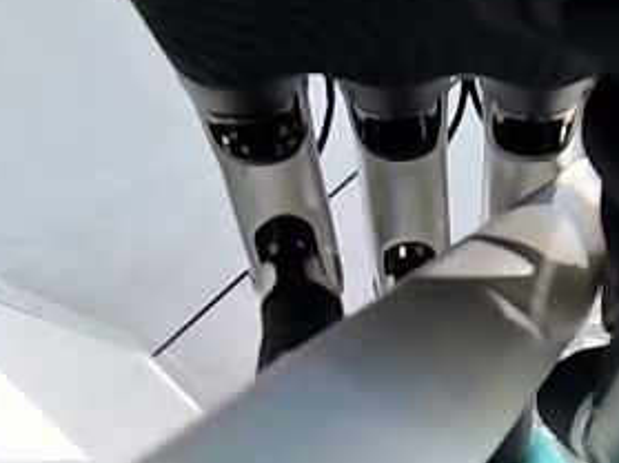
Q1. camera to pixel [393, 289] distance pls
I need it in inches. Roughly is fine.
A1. 4 inches

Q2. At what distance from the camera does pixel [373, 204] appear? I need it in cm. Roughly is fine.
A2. 14 centimetres

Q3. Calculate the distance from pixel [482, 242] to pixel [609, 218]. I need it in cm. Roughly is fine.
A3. 4 centimetres

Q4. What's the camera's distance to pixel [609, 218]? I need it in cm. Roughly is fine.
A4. 7 centimetres

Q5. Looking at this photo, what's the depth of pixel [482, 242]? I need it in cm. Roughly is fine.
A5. 11 centimetres

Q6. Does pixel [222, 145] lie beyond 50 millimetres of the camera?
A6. yes

